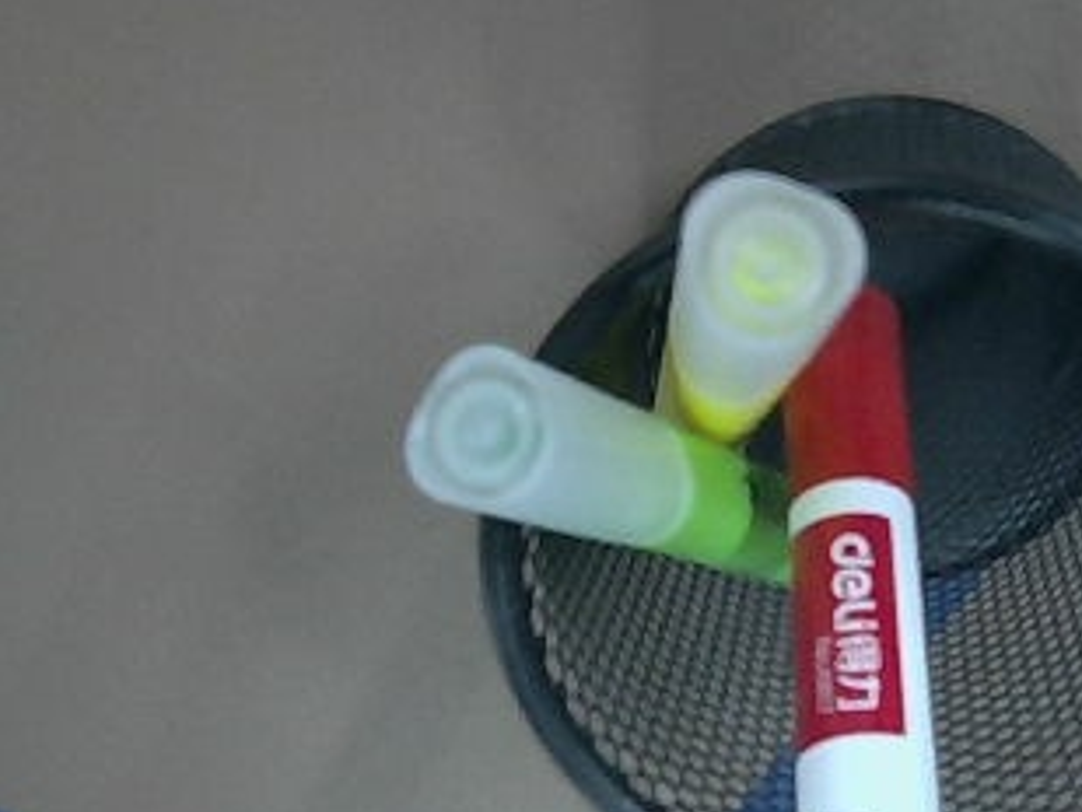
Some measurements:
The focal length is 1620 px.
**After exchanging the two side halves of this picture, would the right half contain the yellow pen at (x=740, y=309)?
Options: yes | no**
no

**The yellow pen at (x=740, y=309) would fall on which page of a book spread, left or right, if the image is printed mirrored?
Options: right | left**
left

